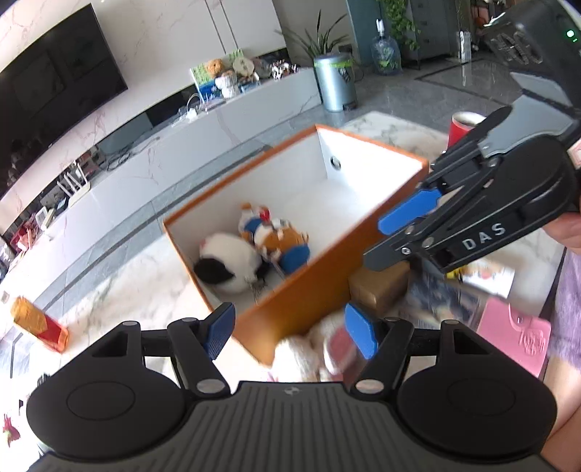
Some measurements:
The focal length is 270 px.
Can you see whether point (325, 354) or point (481, 189) is farther from the camera? Reply in plain English.
Point (325, 354), it's more distant.
Does the photo show a brown-and-blue plush keychain?
yep
is the camera less than 30 centimeters away from the orange box at pixel (312, 287)
yep
Find a black-and-white plush. Give the pixel, then the depth in cm.
(227, 263), 31.8 centimeters
